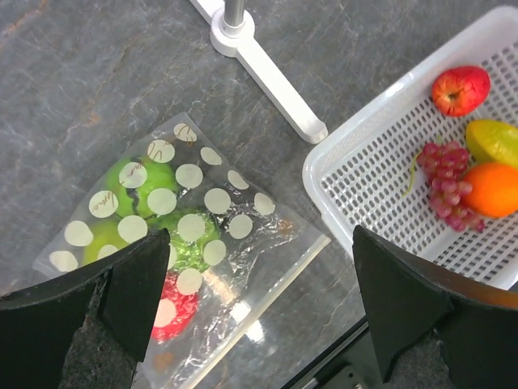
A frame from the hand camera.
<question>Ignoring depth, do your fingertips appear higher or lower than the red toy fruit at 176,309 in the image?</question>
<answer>higher</answer>
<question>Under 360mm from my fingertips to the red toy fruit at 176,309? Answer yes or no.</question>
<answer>yes</answer>
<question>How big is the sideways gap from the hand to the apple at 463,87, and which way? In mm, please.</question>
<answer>right by 260</answer>
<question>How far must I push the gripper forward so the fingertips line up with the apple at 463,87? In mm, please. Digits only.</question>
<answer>285</answer>
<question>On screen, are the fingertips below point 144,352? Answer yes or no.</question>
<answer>no</answer>
